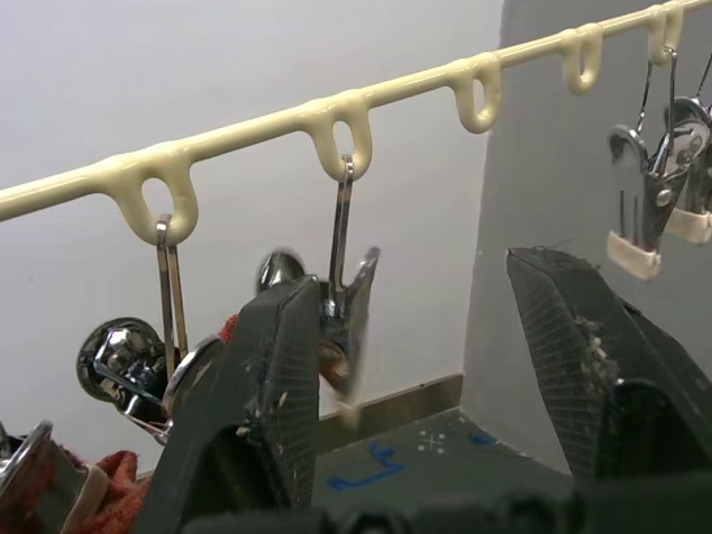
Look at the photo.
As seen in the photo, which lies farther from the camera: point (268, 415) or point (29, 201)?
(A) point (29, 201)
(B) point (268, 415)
A
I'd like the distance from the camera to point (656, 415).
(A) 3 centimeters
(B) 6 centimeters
B
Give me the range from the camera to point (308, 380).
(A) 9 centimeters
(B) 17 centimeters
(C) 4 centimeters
A
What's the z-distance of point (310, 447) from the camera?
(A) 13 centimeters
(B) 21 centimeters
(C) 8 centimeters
C
